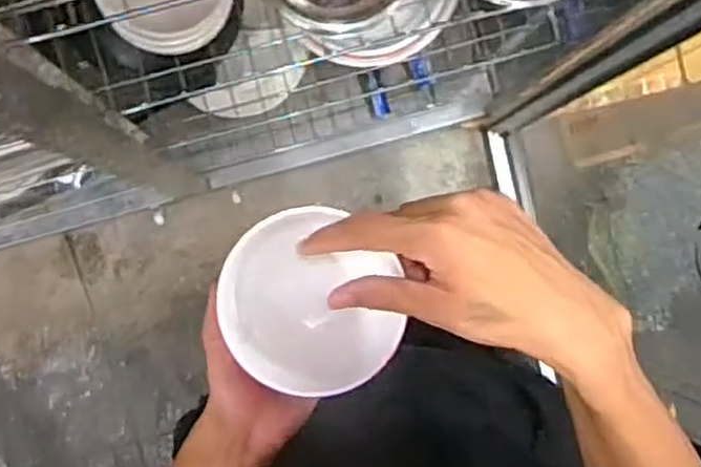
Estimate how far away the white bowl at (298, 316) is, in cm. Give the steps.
Edges: (311, 205), (311, 398)
Actual size: about 11.6 cm
Apparent size = 398 - 205 = 193 px
Focal length: about 750 px
Depth = focal length * actual size / apparent size = 750 * 11.6 / 193 = 45.1 cm
